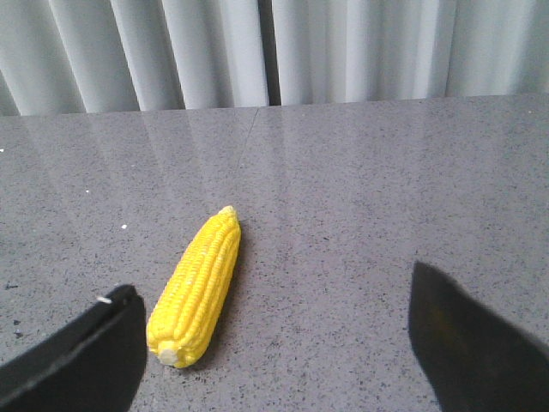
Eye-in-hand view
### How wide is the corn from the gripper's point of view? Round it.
5cm, roughly.

